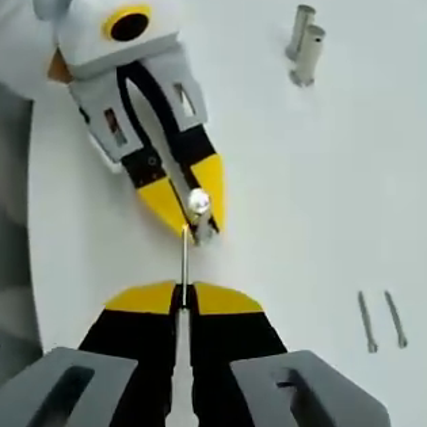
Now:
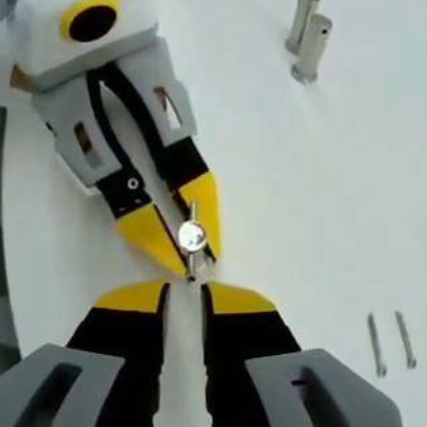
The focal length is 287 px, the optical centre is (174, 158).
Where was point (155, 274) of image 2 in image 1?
[165, 246]
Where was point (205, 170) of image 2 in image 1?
[213, 152]
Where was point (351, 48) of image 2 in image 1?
[347, 55]
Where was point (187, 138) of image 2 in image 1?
[199, 126]
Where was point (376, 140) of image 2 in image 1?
[366, 136]
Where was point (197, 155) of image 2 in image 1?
[207, 140]
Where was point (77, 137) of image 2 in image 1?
[107, 120]
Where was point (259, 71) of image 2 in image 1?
[261, 75]
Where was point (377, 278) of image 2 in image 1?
[367, 258]
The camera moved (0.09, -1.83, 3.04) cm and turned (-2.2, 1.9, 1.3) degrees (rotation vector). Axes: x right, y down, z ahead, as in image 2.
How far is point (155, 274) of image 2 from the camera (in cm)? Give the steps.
In image 1: (165, 246)
Lens distortion: too large to triangulate
Depth ≈ 17.4 cm
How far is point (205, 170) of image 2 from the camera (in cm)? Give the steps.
In image 1: (213, 152)
Lens distortion: small
Without the rotation = (213, 152) rotated by (2.2, -1.9, -1.3) degrees = (203, 140)
Parallax in y = 140 - 170 = -30 px
Pixels from centre = 140 - 158 = -18 px
Depth = (focal length × move down - pixels from centre × move ahead) / parallax = (287 × (-1.83) - (-18) × 3.04) / (-30) = (-525.21 - (-54.72)) / (-30) = -470.49 / (-30) = 15.7 cm
